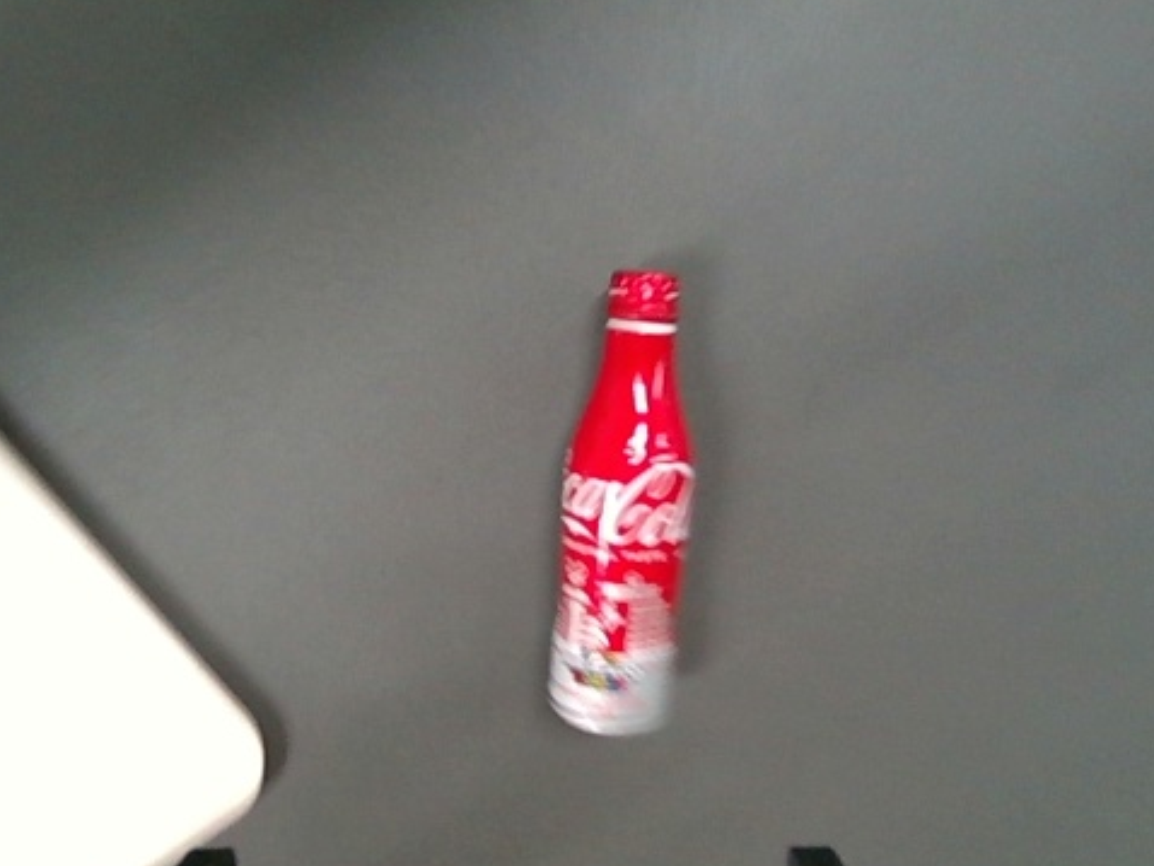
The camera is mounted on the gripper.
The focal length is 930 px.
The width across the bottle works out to 5 cm.
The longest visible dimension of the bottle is 19 cm.
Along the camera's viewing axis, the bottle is 35 cm out.
